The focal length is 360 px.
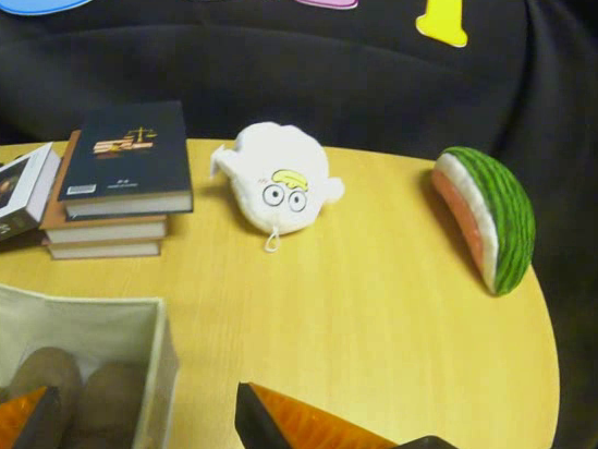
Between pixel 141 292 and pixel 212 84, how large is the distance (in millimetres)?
518

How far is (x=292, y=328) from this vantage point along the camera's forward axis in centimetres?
42.4

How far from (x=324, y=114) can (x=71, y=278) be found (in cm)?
65.7

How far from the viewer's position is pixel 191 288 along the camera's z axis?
1.435 ft

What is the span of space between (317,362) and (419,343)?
0.151 metres

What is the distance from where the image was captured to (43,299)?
213 mm

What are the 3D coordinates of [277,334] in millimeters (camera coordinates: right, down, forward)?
(-20, 149, 415)

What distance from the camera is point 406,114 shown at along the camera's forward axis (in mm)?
841

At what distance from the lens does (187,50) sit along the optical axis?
24.38 inches

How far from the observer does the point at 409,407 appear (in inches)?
14.58

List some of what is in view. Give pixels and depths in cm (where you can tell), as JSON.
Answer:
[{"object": "wooden table", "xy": [380, 336], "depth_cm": 43.9}, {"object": "open beige fabric storage box", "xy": [149, 416]}, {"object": "watermelon-slice plush", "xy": [489, 215]}, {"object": "white plush toy", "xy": [280, 178], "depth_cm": 48.8}]

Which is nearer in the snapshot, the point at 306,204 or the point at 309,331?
the point at 309,331

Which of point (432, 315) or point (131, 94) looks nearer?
point (432, 315)

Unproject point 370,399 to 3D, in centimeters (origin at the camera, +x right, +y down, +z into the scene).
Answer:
(10.4, 22.2, 37.1)

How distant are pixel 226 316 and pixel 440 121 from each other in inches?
31.54

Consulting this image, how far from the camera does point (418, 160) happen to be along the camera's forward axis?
2.656 feet

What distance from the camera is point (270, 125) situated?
1.843 feet

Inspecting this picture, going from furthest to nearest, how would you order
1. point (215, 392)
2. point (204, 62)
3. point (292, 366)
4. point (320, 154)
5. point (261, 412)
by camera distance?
1. point (204, 62)
2. point (320, 154)
3. point (292, 366)
4. point (215, 392)
5. point (261, 412)
